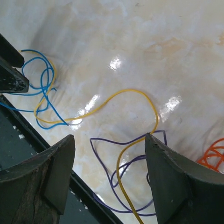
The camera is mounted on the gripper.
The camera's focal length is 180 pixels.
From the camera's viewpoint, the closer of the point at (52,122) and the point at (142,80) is the point at (142,80).
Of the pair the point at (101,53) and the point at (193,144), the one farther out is the point at (101,53).
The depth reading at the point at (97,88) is 0.212m.
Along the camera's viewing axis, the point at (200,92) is 0.170m out.
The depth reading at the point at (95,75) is 0.214m.
